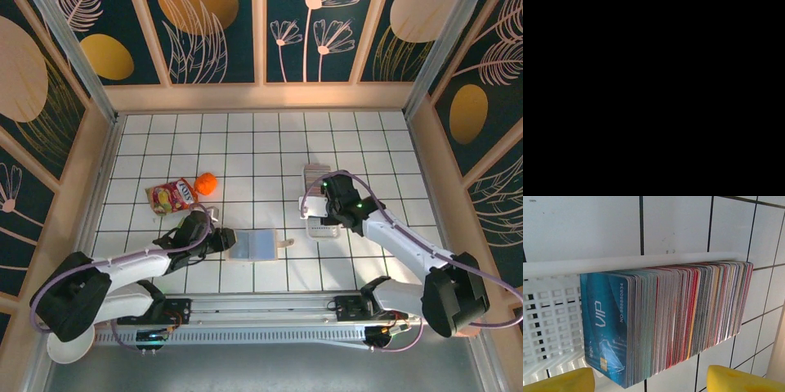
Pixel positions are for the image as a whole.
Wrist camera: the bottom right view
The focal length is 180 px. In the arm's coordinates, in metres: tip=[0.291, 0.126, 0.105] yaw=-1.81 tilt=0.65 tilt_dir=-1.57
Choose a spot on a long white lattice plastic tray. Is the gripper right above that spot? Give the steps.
Long white lattice plastic tray: at (538, 311)
Spot straight below the gripper: (603, 336)
Error right in the image ≈ -0.035 m
Error up in the image ≈ 0.018 m
Image right, in the arm's axes = (cos(yaw), sin(yaw)) = (cos(-1.81), sin(-1.81)) = (-0.237, -0.972)
Image up, in the arm's axes = (-sin(yaw), cos(yaw)) = (0.972, -0.237)
Move = error right * image right + error up * image up = -0.035 * (-0.237, -0.972) + 0.018 * (0.972, -0.237) = (0.026, 0.030) m
New position = tip + move = (0.291, 0.126) + (0.026, 0.030) = (0.317, 0.156) m
Distance to move = sqrt(0.026^2 + 0.030^2) = 0.040 m
Lined up (within 0.02 m)? 0.040 >= 0.02, so no
